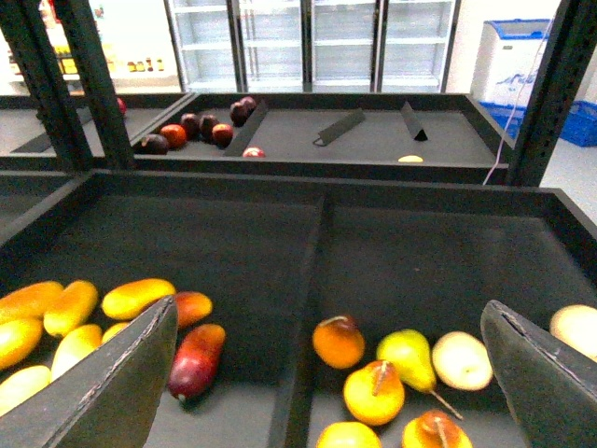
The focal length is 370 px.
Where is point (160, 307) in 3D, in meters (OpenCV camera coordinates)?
(-0.034, 0.019, 0.090)

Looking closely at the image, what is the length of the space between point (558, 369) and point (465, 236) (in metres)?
0.828

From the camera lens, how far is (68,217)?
906mm

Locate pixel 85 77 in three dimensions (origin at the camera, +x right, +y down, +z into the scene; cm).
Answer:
(-53.0, -37.7, 91.4)

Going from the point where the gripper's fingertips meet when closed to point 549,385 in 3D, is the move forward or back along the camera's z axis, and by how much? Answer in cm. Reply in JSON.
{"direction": "back", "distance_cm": 2.4}

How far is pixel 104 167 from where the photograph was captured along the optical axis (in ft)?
3.623

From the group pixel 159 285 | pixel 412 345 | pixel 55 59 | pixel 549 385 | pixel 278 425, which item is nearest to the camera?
pixel 549 385

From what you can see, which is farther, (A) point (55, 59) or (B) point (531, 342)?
(A) point (55, 59)

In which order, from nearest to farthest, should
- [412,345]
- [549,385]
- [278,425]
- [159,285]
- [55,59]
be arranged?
1. [549,385]
2. [278,425]
3. [412,345]
4. [159,285]
5. [55,59]

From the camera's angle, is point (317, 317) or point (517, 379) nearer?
point (517, 379)

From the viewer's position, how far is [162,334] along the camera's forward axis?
8.8cm

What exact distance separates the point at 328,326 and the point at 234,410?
0.173m

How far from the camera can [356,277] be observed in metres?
0.738

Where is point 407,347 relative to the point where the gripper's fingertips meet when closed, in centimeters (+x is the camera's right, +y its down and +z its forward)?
(14.4, 14.4, 41.8)

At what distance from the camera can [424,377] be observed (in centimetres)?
49.8

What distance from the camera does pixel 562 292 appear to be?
0.685m

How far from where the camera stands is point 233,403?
50.5cm

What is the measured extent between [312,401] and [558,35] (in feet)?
2.636

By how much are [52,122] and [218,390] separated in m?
0.863

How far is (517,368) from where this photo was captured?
86 millimetres

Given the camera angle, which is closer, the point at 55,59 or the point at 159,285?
the point at 159,285

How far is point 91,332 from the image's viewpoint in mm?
573

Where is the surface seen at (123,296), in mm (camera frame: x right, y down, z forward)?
(-295, 114, 623)

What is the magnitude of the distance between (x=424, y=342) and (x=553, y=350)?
1.645 feet

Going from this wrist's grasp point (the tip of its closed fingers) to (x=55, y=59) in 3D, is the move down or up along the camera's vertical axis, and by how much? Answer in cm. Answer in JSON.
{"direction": "up", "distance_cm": 44.9}

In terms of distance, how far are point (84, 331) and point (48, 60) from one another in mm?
720

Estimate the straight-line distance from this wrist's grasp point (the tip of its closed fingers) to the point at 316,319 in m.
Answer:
0.529
